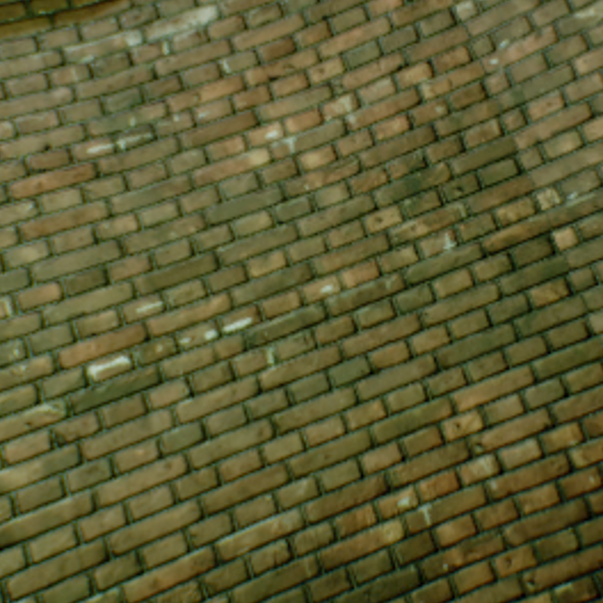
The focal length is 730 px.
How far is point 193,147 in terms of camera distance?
3.28 m

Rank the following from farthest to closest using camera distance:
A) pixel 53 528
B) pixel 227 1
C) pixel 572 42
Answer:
pixel 227 1
pixel 53 528
pixel 572 42

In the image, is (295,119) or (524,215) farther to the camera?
(295,119)

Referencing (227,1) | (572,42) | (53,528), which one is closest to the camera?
(572,42)

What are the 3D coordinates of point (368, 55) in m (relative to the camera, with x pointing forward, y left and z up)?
(3.16, -0.31, 1.11)

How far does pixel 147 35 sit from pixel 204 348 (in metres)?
1.44

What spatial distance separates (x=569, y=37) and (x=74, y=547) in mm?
2801

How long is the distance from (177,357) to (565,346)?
62.9 inches

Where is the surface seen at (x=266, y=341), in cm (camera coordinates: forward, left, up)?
(318, 12, -14)

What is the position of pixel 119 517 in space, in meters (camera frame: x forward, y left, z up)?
(3.10, 0.66, -0.79)

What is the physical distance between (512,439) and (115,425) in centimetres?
158

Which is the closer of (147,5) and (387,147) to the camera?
(387,147)

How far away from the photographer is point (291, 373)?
3161mm

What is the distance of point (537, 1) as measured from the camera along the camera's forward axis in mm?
2880

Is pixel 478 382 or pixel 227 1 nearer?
pixel 478 382

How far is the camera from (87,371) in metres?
3.17

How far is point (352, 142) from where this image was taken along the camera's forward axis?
3.18m

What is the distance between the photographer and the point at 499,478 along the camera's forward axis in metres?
3.00

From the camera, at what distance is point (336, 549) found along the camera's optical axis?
309cm

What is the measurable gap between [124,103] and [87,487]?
1.59 m

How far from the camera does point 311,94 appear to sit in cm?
323

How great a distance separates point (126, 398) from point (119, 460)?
232mm

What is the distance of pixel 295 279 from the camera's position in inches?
125
